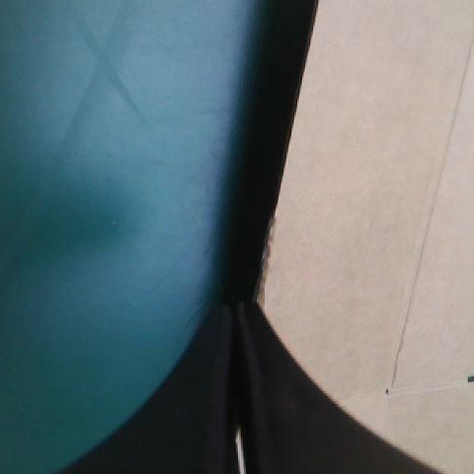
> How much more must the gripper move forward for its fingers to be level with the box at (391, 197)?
10.8 cm.
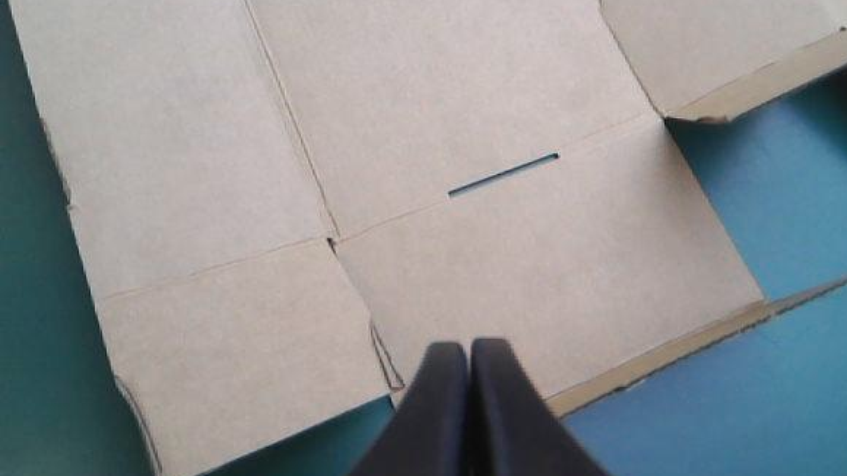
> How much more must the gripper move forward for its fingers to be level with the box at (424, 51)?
25.5 cm.
